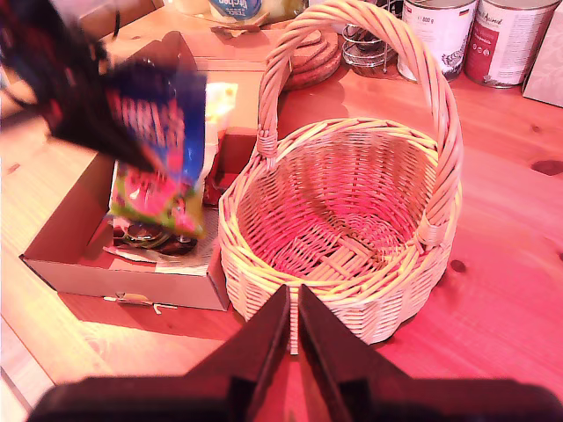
Tell me how far into the scene point <178, 41> sits, measured from the camera. No need to be exact. 0.63 metres
Tell me how far into the scene point <531, 337> sits, measured from the camera. No need to be exact. 0.35 metres
What's the range from the camera to point <56, 32>? No need to be exact. 0.30 metres
Can you tell how far point <341, 131> is from the camera? No need to be exact. 0.37 metres
